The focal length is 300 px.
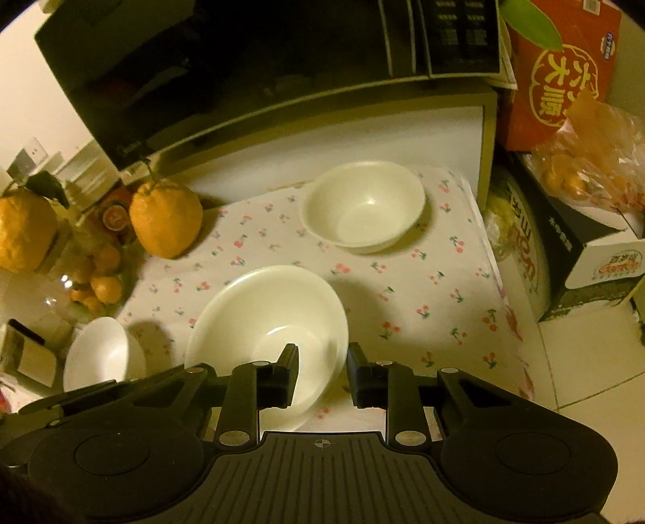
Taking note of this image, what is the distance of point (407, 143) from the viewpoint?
32.6 centimetres

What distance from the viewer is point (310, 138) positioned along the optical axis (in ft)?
1.066

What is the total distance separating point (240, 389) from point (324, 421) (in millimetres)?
145

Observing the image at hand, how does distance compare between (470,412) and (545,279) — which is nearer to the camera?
(470,412)

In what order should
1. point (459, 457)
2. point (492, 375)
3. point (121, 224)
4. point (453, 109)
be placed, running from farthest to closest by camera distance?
point (121, 224) → point (453, 109) → point (492, 375) → point (459, 457)

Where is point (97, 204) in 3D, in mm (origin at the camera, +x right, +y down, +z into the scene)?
(-301, -99, 310)

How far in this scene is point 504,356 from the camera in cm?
18.8

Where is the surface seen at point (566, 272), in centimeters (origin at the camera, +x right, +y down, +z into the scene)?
(36.7, -0.9, 34.5)

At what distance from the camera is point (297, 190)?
0.357 meters

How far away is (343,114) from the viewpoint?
29.8cm

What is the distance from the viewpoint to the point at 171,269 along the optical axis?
1.114 feet

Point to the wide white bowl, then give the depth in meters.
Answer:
(267, 318), 0.199 meters

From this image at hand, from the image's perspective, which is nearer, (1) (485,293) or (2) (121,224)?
(1) (485,293)

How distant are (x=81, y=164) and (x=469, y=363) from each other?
0.471 m

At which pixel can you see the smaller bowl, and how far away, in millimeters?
(363, 206), 307 millimeters

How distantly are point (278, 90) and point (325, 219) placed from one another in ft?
0.443

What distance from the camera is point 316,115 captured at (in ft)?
0.981

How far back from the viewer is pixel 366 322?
239 millimetres

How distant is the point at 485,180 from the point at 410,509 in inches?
16.87
